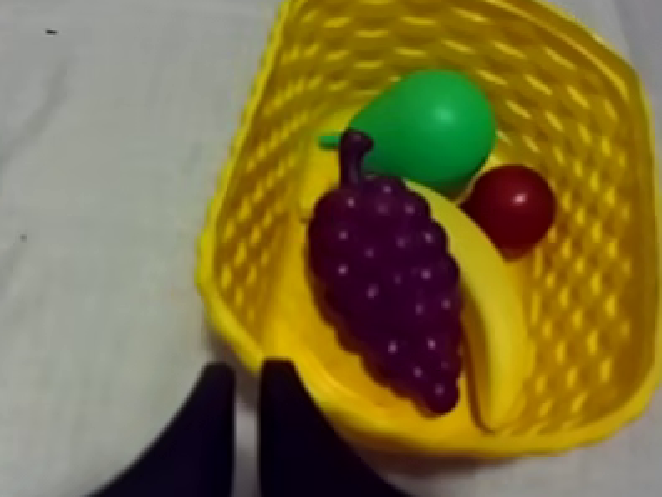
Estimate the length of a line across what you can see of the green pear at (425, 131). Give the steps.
Physical span ≈ 6.3 cm
Edges: (385, 91), (472, 178)
Span in pixels = √((472 - 385)² + (178 - 91)²) = 123 px
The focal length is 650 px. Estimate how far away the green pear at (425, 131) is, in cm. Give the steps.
Depth = focal length × physical span / span in pixels = 650 × 6.3 / 123 = 33.3 cm
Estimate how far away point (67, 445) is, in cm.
28.1
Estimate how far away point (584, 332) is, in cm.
27.0
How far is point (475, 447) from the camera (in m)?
0.188
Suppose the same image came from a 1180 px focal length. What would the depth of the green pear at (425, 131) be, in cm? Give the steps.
Depth = focal length × physical span / span in pixels = 1180 × 6.3 / 123 = 60.4 cm
